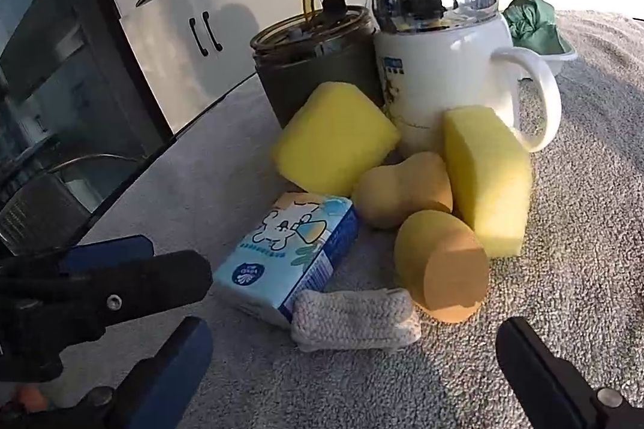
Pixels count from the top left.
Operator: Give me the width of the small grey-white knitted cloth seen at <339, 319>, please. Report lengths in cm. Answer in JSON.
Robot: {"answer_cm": 2.5}
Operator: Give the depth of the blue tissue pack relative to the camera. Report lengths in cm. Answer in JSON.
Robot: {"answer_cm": 17.9}
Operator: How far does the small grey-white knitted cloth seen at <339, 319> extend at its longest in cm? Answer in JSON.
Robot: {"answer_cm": 5.4}
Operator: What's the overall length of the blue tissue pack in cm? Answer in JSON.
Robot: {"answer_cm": 7.7}
